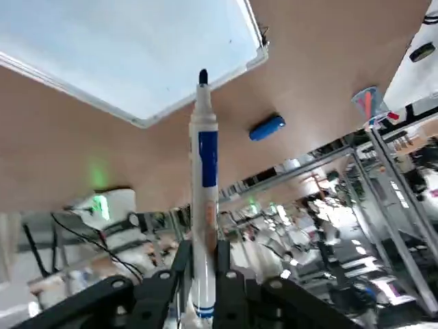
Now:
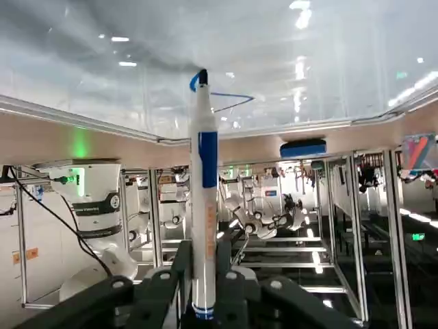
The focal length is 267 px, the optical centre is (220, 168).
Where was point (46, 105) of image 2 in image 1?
[50, 74]
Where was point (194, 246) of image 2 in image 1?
on the gripper
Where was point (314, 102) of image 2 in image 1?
[193, 45]
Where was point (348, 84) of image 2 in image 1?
[190, 20]
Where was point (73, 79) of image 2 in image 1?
[55, 44]
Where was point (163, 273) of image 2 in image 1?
on the gripper
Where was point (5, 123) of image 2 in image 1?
[36, 116]
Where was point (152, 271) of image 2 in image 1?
on the gripper
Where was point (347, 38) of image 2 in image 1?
out of view
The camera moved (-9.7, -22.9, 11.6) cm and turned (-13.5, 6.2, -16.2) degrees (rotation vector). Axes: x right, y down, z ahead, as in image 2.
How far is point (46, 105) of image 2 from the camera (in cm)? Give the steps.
In image 1: (50, 74)
Lens distortion: small
With the camera's turn undone = (50, 74) rotated by (13.5, -6.2, 16.2) degrees = (27, -78)
Shift in y = -78 − 105 = -183 px
Pixels from centre = -78 − 168 = -246 px
Depth = (focal length × move down − pixels from centre × move ahead) ÷ shift = (267 × (-22.9) − (-246) × 11.6) ÷ (-183) = (-6114.3 − (-2853.6)) ÷ (-183) = -3260.7 ÷ (-183) = 17.8 cm
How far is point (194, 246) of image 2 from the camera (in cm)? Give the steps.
In image 1: it moves with the camera, so can't triangulate
Estimated depth ≈ 13.6 cm
